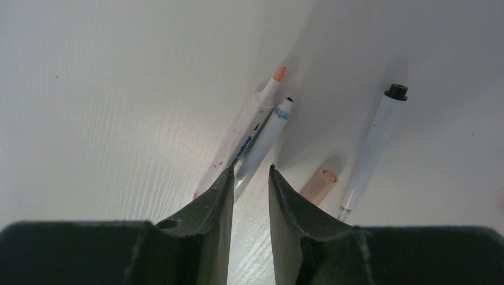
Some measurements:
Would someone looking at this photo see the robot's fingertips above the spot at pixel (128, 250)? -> Yes.
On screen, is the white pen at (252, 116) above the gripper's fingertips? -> Yes.
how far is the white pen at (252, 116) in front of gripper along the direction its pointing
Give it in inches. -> The white pen at (252, 116) lies ahead of the gripper tips, along the gripper axis, by 0.6 in.
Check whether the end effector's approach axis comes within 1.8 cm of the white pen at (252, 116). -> No
